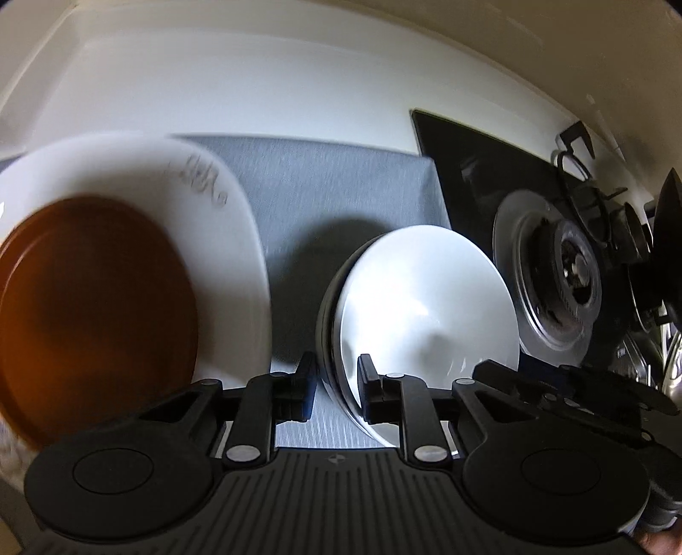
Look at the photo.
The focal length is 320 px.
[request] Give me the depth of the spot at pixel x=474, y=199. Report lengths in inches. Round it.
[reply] 10
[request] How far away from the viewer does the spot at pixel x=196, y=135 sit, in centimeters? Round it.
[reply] 18
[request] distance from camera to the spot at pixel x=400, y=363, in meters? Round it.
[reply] 0.17
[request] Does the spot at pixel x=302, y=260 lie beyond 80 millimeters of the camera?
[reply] Yep.
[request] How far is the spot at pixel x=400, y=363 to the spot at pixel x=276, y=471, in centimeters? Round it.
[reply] 12
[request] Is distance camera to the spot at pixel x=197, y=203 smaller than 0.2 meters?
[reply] Yep.
